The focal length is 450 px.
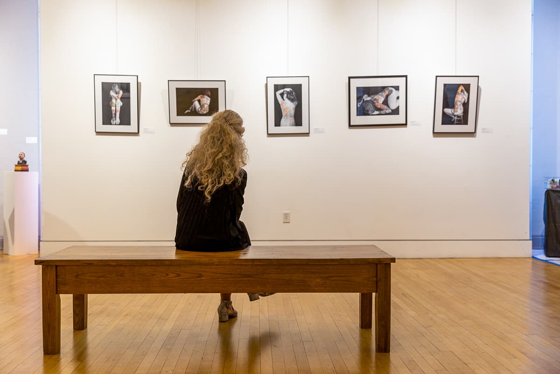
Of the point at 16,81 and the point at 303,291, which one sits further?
the point at 16,81

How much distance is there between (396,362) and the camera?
260cm

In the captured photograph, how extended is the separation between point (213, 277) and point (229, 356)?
0.47 metres

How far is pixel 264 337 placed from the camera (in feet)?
9.96

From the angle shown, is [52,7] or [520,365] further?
[52,7]

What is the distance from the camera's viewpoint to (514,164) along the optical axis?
239 inches

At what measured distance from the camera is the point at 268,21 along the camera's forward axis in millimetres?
5984

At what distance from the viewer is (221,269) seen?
106 inches

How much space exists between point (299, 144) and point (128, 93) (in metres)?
2.33

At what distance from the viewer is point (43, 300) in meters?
2.64

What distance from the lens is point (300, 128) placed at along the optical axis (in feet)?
19.6

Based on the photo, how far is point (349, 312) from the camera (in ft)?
11.9

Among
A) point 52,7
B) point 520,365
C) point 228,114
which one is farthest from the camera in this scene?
point 52,7

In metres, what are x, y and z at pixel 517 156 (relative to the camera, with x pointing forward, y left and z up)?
(6.07, -3.18, 0.41)

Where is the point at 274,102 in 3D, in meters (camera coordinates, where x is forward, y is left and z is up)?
(5.95, 0.07, 1.11)

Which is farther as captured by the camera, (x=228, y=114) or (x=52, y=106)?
(x=52, y=106)

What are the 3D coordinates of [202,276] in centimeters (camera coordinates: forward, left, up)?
(268, 45, -52)

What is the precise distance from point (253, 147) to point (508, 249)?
3645 mm

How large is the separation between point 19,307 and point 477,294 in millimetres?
3966

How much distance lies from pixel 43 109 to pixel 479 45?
582cm

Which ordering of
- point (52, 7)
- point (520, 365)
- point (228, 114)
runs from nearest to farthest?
point (520, 365) → point (228, 114) → point (52, 7)

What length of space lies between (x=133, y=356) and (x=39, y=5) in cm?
540

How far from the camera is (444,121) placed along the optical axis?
237 inches
